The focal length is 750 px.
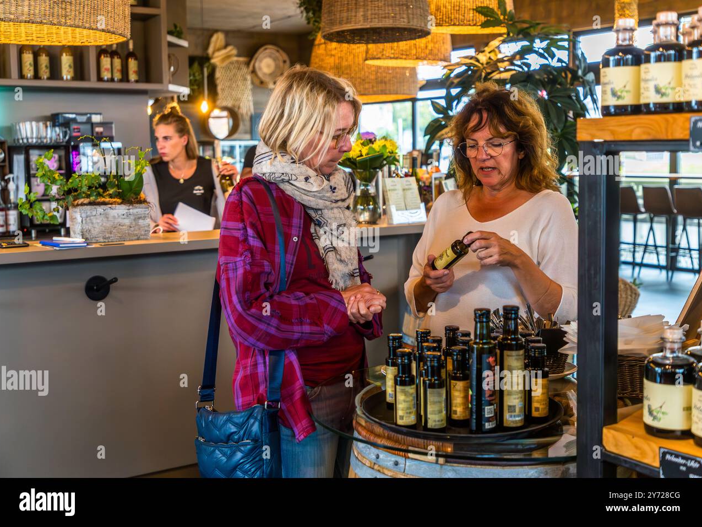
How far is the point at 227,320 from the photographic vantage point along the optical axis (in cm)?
185

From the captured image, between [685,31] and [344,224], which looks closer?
[685,31]

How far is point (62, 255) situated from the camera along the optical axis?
2.76 meters

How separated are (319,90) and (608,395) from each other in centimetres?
108

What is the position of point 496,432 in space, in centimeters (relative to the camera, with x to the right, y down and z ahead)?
(29, 33, 147)

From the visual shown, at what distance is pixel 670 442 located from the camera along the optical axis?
1.17m

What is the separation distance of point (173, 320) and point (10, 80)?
10.1 feet

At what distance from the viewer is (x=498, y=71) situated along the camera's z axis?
3994 millimetres

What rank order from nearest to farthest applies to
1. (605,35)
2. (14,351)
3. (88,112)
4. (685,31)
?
1. (685,31)
2. (14,351)
3. (88,112)
4. (605,35)

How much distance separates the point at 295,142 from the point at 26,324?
1.47 meters

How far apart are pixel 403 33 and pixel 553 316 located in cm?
180

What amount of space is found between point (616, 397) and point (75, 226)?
228 cm

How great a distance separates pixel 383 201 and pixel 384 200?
0.45 feet

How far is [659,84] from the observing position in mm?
1141

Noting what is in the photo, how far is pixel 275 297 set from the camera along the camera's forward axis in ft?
6.07

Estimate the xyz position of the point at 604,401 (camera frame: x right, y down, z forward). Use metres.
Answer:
(0.42, 0.23, 1.23)

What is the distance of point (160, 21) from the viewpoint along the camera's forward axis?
5.79 m

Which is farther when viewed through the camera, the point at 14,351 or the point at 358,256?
the point at 14,351

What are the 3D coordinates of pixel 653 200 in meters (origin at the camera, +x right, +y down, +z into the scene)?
(3.67, -0.76, 9.07)

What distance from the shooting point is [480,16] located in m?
3.90

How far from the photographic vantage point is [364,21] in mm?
3156

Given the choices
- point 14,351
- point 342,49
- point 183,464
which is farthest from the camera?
point 342,49
